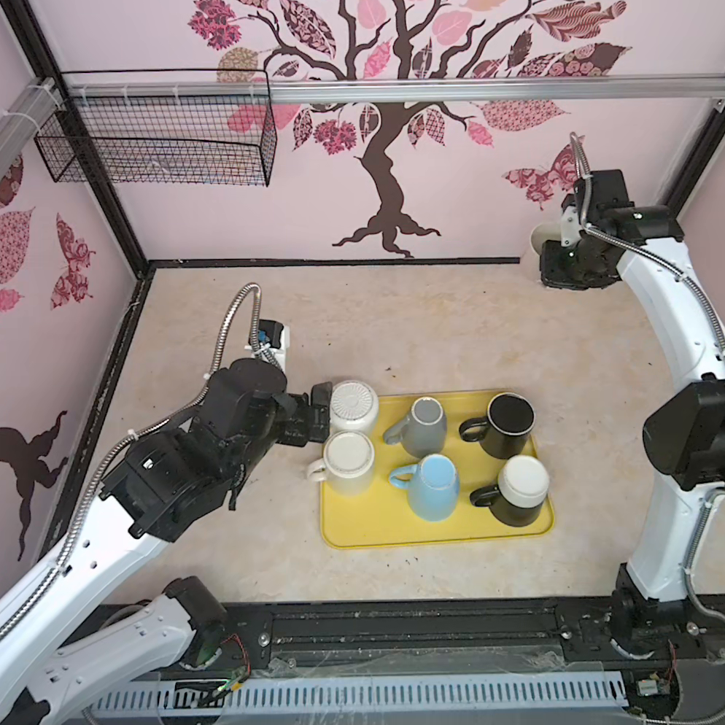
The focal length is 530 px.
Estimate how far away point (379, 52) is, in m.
0.916
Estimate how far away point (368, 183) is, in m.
1.144
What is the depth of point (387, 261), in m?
1.246
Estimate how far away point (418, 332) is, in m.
1.128
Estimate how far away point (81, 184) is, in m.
1.012
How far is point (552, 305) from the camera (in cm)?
116.3
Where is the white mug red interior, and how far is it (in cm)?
(346, 456), 85.1 cm
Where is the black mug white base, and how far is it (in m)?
(517, 498), 0.797 m
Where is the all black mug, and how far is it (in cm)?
(504, 430), 86.1 cm
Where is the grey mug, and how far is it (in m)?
(422, 434), 0.868 m
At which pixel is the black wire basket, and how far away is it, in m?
(138, 120), 0.960 m
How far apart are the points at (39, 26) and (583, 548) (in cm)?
120.6
